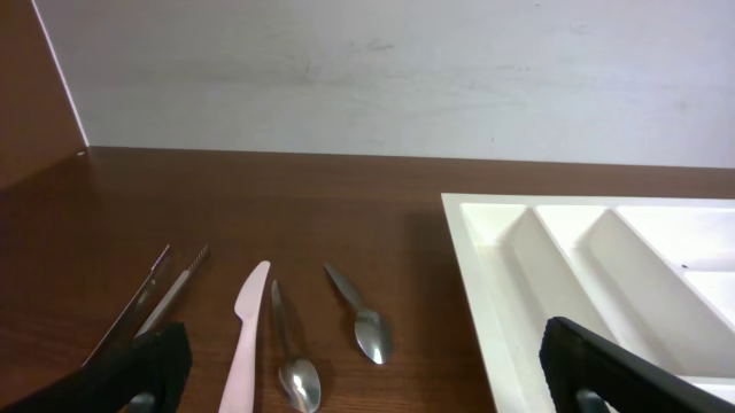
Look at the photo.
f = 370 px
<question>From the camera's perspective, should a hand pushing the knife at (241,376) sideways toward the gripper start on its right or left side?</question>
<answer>Left</answer>
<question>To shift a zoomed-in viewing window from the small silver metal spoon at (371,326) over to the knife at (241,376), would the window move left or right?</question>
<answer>Left</answer>
